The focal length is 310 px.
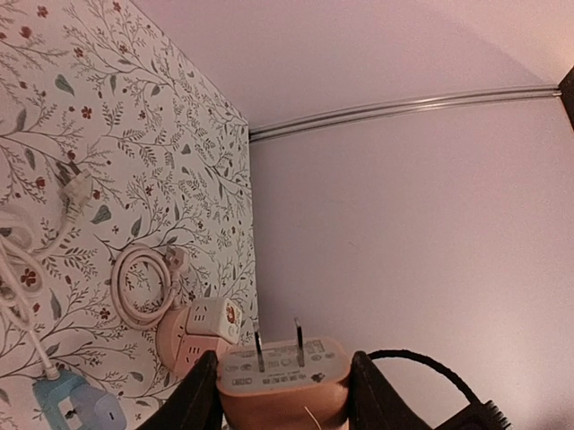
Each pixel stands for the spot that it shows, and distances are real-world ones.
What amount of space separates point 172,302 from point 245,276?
0.268m

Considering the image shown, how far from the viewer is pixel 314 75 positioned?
63.6 centimetres

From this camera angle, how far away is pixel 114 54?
34.6cm

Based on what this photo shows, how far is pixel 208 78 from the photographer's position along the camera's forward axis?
613 millimetres

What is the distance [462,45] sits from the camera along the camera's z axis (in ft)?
1.681

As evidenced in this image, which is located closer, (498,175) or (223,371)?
(223,371)

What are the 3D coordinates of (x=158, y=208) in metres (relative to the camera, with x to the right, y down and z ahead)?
(-0.183, -0.003, 0.420)

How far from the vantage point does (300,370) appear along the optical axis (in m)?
0.082

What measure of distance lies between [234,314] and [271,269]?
36.9cm

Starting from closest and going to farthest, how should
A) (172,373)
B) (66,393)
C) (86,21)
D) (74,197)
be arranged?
(66,393) < (74,197) < (86,21) < (172,373)

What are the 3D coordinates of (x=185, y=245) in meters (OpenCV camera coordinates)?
(-0.158, 0.056, 0.471)

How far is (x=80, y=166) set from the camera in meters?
0.291

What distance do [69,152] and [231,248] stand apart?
1.309 feet

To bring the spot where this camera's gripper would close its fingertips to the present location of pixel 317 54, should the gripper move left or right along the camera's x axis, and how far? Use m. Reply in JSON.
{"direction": "right", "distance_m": 0.069}

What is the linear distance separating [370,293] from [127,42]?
0.711m

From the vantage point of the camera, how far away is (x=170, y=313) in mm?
386

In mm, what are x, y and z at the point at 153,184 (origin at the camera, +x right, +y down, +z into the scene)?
(-190, -37, 417)

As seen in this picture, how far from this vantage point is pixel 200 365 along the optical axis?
0.266 ft

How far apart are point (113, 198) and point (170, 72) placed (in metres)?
0.271

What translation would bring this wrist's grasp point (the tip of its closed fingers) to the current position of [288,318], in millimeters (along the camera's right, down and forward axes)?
(10, 221, 649)

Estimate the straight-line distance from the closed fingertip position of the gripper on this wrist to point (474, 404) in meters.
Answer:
0.127

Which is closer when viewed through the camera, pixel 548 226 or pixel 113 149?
pixel 113 149

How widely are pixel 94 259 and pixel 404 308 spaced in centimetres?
64.5

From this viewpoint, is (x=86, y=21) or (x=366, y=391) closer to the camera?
(x=366, y=391)

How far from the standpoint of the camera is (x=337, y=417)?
0.078m

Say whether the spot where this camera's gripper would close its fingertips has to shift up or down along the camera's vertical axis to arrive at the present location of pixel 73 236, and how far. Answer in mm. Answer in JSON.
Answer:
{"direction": "up", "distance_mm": 24}

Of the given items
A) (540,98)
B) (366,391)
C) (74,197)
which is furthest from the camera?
(540,98)
